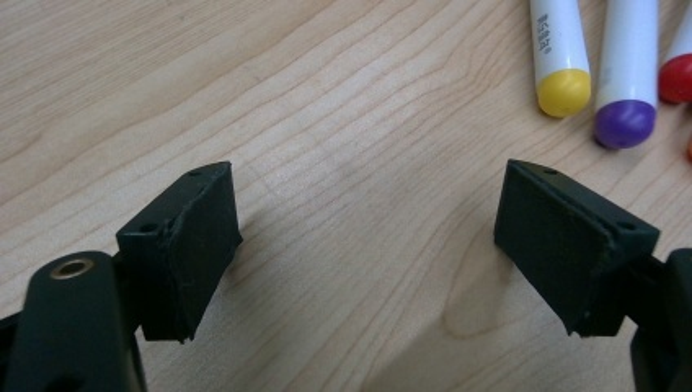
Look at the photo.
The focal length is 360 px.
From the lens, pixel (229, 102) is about 12.2 cm away.
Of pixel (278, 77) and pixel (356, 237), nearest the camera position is pixel (356, 237).
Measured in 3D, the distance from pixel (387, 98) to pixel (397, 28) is 3.5 cm.
